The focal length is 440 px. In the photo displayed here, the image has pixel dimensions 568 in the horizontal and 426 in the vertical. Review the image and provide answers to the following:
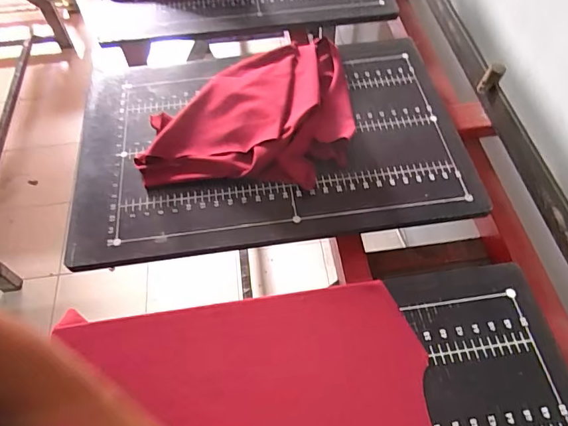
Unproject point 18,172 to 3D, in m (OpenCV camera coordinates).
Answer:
(-1.197, -0.184, 1.984)

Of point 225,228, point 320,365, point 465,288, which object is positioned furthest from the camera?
point 225,228

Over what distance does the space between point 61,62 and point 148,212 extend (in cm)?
233.5

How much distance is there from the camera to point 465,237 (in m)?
0.73

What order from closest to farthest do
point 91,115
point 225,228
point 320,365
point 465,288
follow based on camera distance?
point 320,365
point 465,288
point 225,228
point 91,115

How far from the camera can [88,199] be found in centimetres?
64.5

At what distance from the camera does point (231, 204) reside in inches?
25.33

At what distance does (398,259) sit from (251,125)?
32.2 cm

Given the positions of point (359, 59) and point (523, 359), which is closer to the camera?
point (523, 359)

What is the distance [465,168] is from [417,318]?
0.863 ft

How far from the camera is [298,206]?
63.4 cm

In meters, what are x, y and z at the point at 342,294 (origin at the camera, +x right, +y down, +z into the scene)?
(0.073, 0.102, 0.548)

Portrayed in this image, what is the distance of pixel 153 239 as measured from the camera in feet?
2.00

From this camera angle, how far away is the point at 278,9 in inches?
35.84

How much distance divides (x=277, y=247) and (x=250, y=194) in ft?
3.03

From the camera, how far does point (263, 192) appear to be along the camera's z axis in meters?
0.65

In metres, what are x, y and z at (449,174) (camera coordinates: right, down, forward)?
(0.249, -0.058, 0.662)

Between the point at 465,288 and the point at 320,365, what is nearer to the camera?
the point at 320,365

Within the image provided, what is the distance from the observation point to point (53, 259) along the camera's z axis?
5.326 feet

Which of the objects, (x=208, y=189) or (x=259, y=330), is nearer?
(x=259, y=330)

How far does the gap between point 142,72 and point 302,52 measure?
308mm

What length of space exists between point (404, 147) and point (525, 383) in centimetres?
37.8

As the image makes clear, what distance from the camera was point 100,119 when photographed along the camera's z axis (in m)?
0.74
